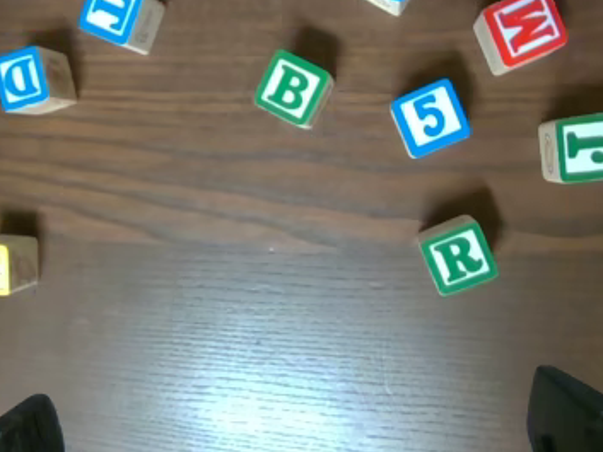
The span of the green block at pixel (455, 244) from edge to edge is 29 millimeters.
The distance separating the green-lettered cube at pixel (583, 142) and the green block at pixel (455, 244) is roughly 75 millimeters.
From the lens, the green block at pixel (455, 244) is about 272 millimeters away.
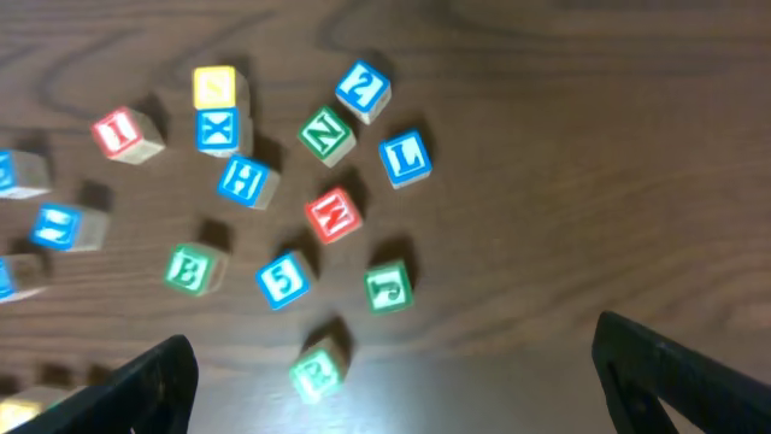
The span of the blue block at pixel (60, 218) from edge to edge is 32 millimeters.
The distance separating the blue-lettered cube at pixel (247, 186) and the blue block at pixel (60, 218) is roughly 143 millimeters.
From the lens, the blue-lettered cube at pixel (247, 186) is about 280 millimeters away.
